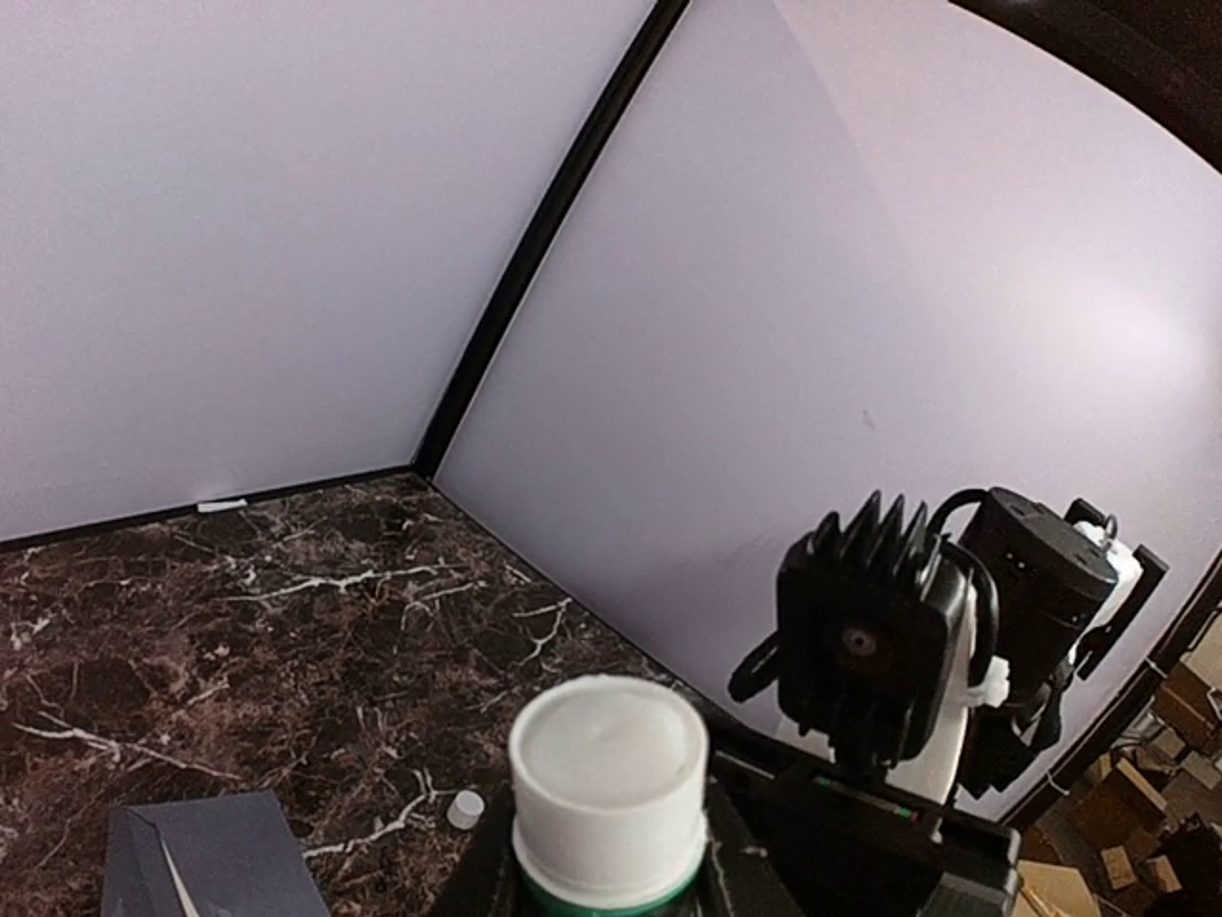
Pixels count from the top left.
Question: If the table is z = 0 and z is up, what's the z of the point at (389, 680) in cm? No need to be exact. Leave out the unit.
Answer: 0

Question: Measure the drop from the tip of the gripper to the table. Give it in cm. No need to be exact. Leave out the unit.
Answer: 35

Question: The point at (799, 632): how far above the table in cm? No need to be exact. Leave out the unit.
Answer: 37

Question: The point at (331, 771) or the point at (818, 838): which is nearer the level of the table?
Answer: point at (331, 771)

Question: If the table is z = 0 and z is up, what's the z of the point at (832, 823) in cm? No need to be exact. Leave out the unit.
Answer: 33

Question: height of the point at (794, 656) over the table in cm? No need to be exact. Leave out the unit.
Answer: 37

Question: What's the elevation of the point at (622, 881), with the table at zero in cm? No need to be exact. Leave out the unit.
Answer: 37

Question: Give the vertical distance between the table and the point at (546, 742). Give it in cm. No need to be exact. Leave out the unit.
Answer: 37

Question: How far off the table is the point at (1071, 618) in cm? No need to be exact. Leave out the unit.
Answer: 40

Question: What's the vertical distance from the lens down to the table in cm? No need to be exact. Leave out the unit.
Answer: 42

